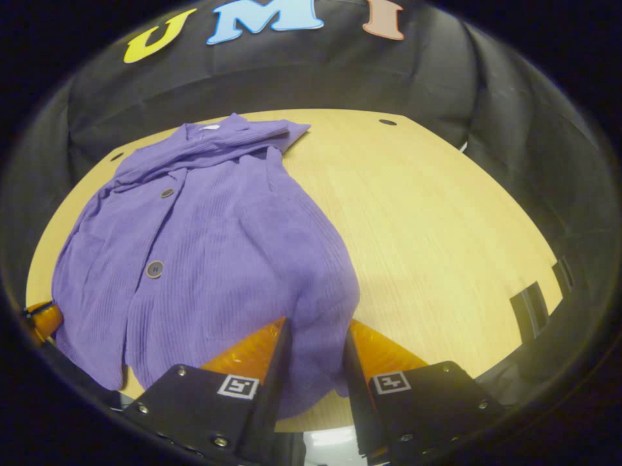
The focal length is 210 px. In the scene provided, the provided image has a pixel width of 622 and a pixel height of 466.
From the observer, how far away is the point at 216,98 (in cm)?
46.8

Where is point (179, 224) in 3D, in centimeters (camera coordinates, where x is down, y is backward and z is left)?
(-1.2, -19.5, 14.4)

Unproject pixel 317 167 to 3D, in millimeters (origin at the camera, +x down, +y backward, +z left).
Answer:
(-106, -285, -9)

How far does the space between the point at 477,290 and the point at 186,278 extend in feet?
0.925

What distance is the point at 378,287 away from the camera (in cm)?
16.5

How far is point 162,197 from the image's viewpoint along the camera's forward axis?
8.97 inches

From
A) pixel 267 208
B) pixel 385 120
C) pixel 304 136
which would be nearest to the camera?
pixel 267 208

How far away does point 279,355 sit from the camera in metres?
0.091

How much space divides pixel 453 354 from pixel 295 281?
0.158 m

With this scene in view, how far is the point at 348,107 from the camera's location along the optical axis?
1.795 ft

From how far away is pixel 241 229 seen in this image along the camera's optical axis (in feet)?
0.633

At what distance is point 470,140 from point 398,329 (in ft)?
2.431

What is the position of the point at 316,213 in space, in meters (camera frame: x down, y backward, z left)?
(-0.022, -0.199, -0.005)

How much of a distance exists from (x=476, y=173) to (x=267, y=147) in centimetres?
40.9

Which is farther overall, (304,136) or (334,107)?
(334,107)

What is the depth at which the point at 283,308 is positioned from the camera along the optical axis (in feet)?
0.471

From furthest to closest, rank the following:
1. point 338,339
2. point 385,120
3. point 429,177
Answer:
point 385,120 → point 429,177 → point 338,339

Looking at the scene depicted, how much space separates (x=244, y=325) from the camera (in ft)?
0.437

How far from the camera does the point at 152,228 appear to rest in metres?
0.189

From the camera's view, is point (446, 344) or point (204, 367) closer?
point (204, 367)

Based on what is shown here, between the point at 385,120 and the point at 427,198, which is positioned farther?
the point at 385,120

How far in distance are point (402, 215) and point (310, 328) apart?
17.1cm

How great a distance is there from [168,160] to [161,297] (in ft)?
0.820
